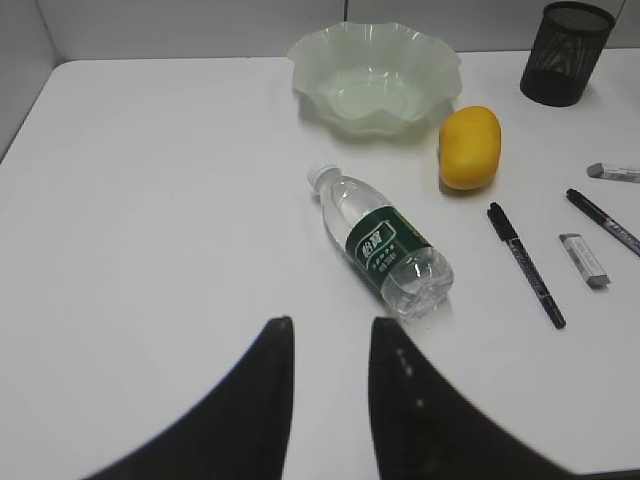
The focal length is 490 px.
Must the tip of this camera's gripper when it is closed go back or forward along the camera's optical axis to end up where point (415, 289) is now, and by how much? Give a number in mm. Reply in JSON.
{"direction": "forward", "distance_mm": 262}

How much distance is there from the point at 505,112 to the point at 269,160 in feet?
0.999

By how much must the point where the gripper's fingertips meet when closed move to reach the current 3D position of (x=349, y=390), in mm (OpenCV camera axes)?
(19, 88, 243)

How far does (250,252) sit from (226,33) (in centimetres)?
37.1

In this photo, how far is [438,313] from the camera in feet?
1.350

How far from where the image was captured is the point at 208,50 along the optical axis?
693 mm

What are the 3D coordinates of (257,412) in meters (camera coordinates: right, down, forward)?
(-0.010, 0.030, 0.078)

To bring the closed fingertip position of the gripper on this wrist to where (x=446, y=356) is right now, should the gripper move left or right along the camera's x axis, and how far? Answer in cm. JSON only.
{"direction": "right", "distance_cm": 9.6}

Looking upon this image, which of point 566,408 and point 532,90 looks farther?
point 532,90

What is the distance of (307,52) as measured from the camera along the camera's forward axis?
2.107 feet

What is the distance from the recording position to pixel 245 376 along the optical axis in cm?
8.9

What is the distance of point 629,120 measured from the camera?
612 millimetres

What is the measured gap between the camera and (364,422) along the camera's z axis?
0.348m

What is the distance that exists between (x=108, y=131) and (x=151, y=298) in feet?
0.833

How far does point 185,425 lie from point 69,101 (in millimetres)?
638

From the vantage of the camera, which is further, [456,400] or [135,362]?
[135,362]

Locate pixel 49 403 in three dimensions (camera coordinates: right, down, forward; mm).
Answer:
(-192, 128, 352)

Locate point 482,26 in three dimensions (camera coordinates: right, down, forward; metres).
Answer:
(0.232, -0.280, 0.708)

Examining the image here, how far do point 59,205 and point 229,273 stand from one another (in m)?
0.195

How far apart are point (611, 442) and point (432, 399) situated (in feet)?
1.122

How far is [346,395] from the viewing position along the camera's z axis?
1.184ft

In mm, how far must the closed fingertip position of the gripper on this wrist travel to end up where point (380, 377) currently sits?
22

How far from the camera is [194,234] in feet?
1.528

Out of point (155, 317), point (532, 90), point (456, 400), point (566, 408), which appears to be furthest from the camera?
point (532, 90)

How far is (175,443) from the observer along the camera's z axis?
6.9 centimetres

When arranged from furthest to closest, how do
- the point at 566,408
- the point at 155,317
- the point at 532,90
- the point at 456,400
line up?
the point at 532,90, the point at 155,317, the point at 566,408, the point at 456,400

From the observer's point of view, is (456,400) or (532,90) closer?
(456,400)
